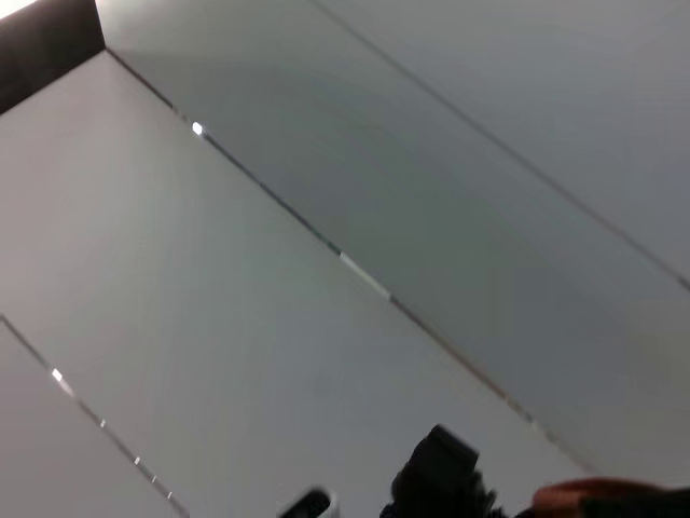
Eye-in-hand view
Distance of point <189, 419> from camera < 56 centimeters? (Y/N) N
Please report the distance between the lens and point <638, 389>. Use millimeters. 773 millimeters
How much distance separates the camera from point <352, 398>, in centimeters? 91.7 centimeters
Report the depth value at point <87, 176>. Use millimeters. 1008 millimeters
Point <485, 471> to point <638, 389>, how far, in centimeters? 24.2 centimeters
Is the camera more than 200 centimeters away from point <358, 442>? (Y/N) N
